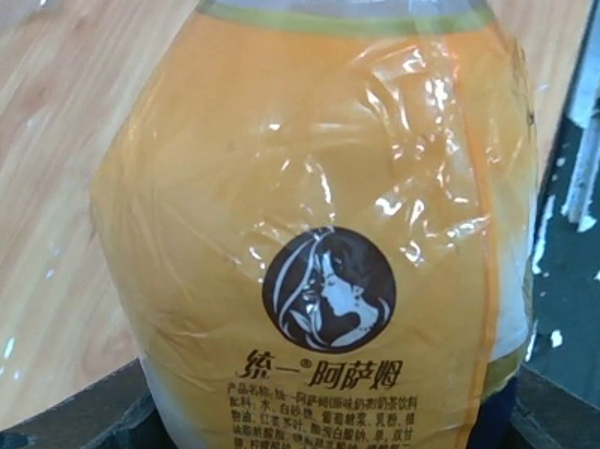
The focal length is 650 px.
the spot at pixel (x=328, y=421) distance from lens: 7.0 centimeters
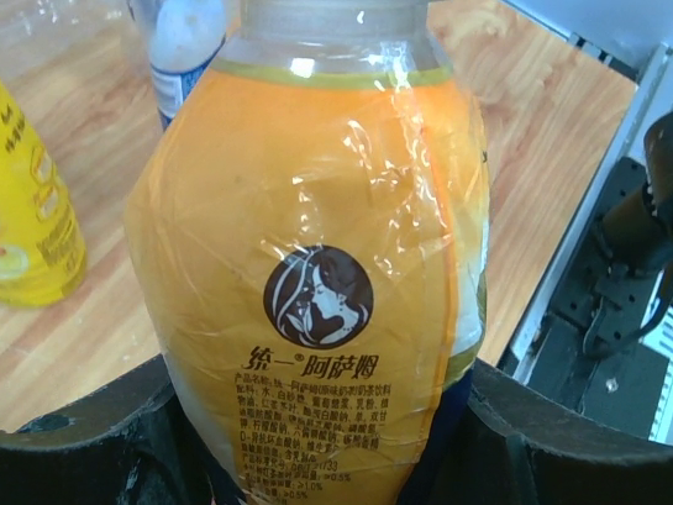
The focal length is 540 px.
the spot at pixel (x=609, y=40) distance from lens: 65.7 centimeters
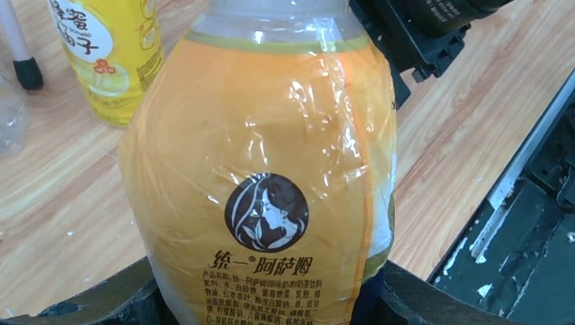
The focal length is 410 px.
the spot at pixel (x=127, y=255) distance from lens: 30.9 centimeters
